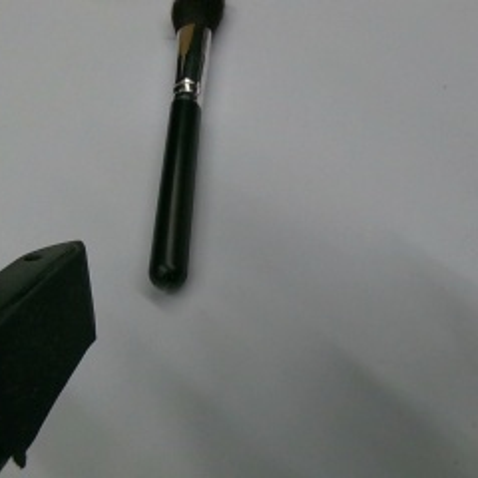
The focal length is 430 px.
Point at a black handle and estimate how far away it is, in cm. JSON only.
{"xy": [176, 204], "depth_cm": 13.9}
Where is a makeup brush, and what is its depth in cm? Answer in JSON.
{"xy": [166, 261], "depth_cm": 12.8}
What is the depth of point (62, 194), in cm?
15.3
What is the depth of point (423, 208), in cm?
15.4
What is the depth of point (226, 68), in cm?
18.9
